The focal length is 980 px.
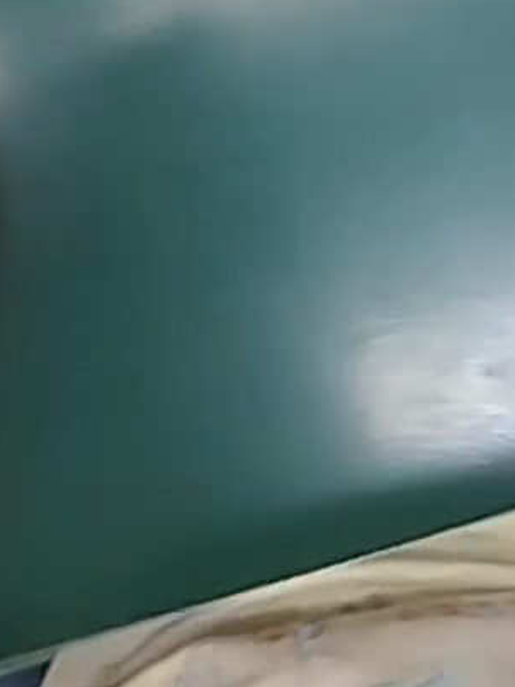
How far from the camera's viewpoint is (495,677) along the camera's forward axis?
0.287m

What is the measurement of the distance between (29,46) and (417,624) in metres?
0.309

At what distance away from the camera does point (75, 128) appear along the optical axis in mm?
489

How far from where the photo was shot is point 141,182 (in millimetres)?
514

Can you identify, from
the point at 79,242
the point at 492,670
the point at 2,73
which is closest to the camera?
the point at 492,670

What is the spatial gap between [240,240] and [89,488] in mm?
154

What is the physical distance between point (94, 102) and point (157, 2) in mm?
61

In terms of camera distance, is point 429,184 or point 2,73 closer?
point 2,73

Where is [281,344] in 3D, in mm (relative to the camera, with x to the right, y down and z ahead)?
(12, -1, 552)

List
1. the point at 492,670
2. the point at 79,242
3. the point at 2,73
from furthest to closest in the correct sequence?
the point at 79,242 → the point at 2,73 → the point at 492,670

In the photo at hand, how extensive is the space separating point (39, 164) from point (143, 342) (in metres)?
0.114

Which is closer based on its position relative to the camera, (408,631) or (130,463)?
(408,631)

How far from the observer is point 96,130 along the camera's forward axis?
49.2cm

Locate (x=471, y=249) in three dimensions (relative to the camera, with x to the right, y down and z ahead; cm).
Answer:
(11.2, -5.1, 52.9)

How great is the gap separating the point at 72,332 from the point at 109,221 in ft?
0.205

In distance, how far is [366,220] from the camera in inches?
20.95

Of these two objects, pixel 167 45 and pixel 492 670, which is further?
pixel 167 45

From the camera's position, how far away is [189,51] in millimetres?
486

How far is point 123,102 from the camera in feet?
1.610

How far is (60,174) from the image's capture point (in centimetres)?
49.7

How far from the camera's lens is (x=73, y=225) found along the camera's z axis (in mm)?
510

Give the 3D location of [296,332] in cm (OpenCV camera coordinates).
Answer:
(2.1, -0.7, 55.1)

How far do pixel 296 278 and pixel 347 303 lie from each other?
0.031m
